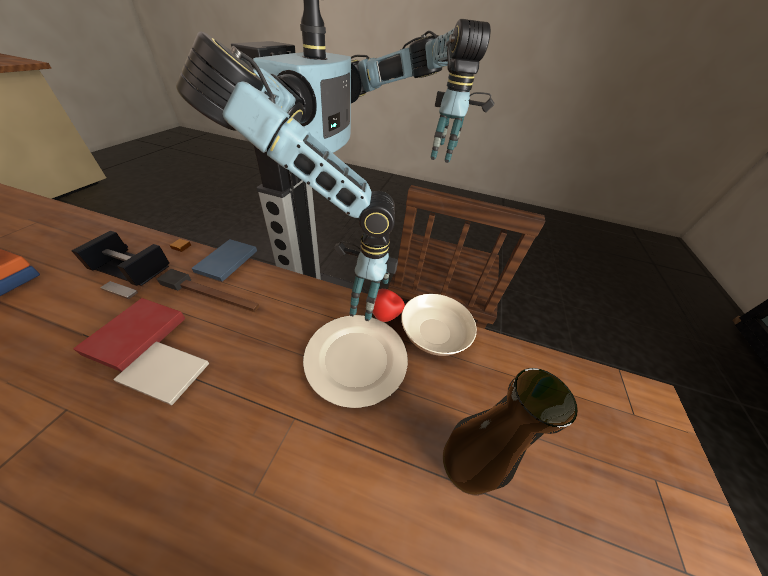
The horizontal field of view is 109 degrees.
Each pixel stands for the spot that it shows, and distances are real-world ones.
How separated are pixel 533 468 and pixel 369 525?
0.32 meters

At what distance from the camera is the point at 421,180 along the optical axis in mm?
3370

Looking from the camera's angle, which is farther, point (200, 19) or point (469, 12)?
point (200, 19)

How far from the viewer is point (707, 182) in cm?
257.0

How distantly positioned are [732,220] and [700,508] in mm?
3326

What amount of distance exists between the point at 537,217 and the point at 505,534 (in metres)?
0.83

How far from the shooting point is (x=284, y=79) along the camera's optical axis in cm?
64.9

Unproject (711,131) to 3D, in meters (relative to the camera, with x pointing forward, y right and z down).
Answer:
(2.347, 2.776, -1.327)

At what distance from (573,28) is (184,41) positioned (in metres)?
4.01

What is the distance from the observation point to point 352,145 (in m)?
3.37

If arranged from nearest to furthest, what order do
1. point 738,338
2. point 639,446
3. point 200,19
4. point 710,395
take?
point 639,446
point 710,395
point 738,338
point 200,19

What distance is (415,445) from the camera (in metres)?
0.54

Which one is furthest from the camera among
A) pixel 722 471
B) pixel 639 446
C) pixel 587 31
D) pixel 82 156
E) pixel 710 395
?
pixel 82 156

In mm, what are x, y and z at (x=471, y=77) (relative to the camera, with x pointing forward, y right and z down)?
(631, 199, -480)

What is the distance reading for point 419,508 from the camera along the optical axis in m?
0.47

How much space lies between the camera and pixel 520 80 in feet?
8.24

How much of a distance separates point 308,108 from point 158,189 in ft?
9.36

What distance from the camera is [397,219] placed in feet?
8.78

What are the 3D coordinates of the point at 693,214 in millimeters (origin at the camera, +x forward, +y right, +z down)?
(2762, 3088, -733)

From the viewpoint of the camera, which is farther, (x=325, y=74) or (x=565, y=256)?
(x=565, y=256)

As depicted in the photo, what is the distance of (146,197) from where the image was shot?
2555 mm

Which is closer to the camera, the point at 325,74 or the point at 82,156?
the point at 325,74

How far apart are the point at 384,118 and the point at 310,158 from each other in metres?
3.12
